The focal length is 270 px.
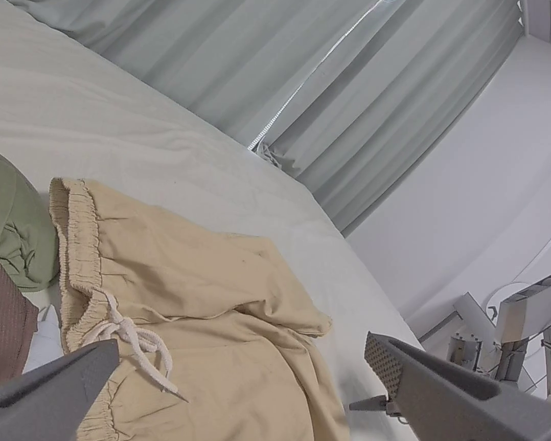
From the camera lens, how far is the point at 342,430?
0.945ft

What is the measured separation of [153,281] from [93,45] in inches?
40.37

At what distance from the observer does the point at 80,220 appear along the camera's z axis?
20.4 centimetres

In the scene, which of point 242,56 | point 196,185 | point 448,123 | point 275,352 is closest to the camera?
point 275,352

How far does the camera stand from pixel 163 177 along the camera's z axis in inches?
18.53

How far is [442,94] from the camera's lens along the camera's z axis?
1.699 m

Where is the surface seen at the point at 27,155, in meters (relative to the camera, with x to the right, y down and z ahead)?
(-0.306, -0.080, 0.237)

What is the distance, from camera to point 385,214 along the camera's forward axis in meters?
2.275

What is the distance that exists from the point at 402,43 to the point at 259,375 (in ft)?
5.544

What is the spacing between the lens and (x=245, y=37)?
0.972 metres

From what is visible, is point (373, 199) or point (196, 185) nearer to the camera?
point (196, 185)

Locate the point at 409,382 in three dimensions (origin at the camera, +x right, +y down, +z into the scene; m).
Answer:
(0.044, 0.051, 0.073)

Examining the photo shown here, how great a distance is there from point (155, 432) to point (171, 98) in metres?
1.177

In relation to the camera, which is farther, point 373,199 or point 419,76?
point 373,199

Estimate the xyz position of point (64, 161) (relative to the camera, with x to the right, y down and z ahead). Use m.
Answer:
(-0.285, -0.079, 0.287)

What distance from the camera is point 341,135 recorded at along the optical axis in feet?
5.446

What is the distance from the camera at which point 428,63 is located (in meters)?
1.447

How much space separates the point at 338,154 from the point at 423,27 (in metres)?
0.965

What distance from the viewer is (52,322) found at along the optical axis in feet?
0.517

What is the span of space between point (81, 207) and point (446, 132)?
2600 mm

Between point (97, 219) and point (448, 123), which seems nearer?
point (97, 219)

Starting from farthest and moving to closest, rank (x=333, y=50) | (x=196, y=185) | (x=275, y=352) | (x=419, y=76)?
(x=419, y=76) > (x=333, y=50) > (x=196, y=185) > (x=275, y=352)

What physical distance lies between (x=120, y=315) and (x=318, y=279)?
56.8cm
